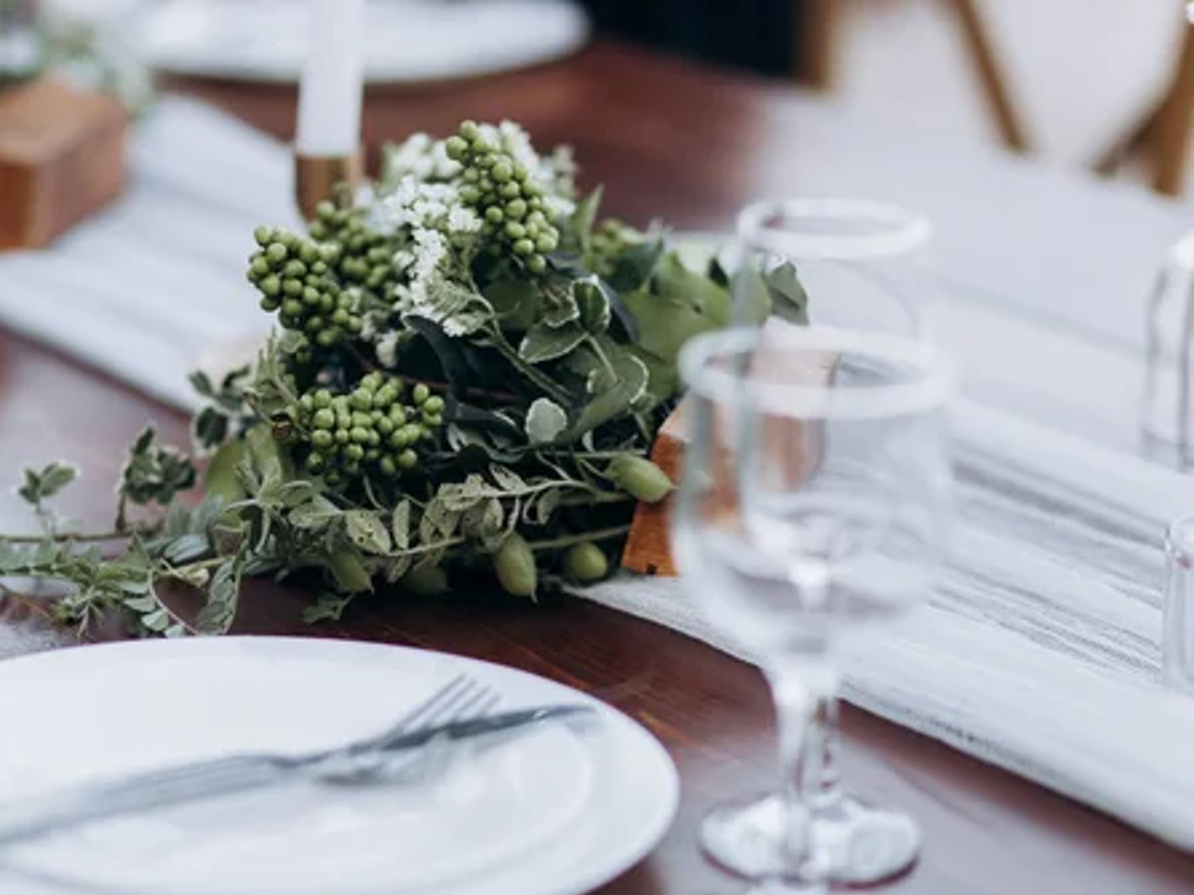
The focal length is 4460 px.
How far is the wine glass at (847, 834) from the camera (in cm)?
151.2
